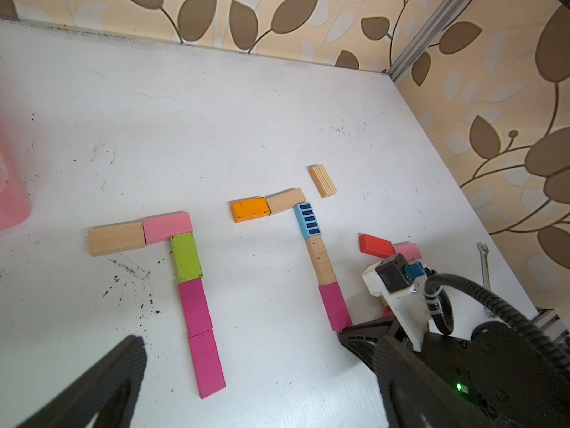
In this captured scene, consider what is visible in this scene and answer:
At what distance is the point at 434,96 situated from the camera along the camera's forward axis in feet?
2.489

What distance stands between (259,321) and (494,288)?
0.529 meters

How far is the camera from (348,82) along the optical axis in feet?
2.238

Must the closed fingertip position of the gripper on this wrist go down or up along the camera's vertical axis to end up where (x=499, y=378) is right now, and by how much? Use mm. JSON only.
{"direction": "down", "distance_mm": 61}

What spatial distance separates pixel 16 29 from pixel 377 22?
30.64 inches

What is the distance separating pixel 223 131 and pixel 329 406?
0.426 m

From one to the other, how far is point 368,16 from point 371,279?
0.646m

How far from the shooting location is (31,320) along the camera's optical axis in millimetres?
223

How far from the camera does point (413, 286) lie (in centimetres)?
28.3

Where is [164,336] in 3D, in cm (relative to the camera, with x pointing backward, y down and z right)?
(-26.7, 13.4, -14.2)

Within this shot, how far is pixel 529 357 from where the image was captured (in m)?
0.184

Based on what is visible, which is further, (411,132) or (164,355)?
(411,132)

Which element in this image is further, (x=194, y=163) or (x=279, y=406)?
(x=194, y=163)

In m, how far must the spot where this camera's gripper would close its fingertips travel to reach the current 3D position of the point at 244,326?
0.235

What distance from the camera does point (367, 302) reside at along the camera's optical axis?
0.403 m

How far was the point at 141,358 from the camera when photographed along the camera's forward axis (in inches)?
3.50

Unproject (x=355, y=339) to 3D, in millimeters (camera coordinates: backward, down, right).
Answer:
(-340, 161, 94)

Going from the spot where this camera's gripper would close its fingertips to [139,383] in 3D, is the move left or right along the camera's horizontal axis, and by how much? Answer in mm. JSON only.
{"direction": "left", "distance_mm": 48}

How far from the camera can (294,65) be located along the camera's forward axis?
61.5 cm

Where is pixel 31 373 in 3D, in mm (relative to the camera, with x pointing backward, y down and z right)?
(-209, 146, -248)

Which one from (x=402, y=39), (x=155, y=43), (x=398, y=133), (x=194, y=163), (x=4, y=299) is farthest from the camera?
(x=402, y=39)

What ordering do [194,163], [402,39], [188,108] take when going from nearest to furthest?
[194,163] → [188,108] → [402,39]

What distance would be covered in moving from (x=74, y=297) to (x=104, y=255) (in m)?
0.050

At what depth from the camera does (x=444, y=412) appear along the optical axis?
6.5 cm

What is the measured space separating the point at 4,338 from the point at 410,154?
2.572ft

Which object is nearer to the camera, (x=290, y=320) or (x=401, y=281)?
(x=401, y=281)

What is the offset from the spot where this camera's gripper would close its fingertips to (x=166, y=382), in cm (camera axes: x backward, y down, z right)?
(-15.7, 12.4, -12.2)
